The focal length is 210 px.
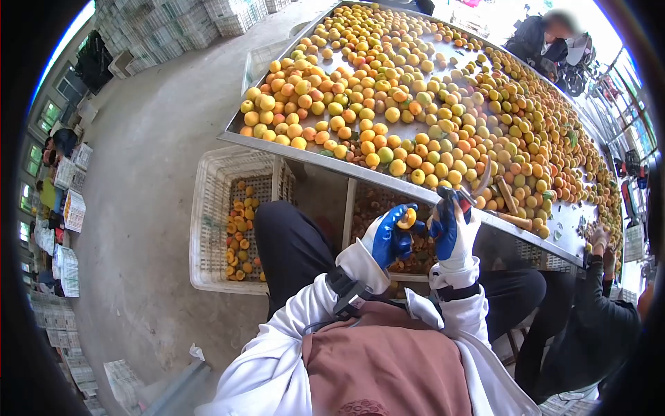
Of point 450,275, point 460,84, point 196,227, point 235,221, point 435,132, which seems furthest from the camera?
point 235,221

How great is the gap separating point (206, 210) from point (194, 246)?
6.22 inches

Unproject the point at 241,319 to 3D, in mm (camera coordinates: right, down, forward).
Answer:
(-448, 507, 786)

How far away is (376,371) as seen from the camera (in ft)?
0.666

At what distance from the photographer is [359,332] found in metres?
0.267

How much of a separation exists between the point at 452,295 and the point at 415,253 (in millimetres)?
392

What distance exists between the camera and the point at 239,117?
0.544 meters

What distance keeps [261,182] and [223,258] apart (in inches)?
15.57

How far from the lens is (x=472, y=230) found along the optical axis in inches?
11.80

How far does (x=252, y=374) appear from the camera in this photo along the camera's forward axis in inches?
7.57

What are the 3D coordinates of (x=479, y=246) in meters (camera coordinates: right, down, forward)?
(0.769, 0.217, 0.980)

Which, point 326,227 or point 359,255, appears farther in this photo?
point 326,227

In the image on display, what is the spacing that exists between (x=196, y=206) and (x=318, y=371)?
0.711 meters

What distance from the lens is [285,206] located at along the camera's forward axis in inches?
16.75

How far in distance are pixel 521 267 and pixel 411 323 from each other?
75.0 centimetres

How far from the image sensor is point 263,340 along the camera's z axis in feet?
0.904

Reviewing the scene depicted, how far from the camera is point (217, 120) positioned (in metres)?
1.056

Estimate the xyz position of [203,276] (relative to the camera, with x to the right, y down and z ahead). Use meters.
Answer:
(-0.507, 0.253, 0.633)

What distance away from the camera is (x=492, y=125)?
51.5 cm

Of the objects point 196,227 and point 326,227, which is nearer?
point 196,227

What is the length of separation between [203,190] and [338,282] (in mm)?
662

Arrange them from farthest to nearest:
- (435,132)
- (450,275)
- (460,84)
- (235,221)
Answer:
1. (235,221)
2. (460,84)
3. (435,132)
4. (450,275)

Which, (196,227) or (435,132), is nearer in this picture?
(435,132)
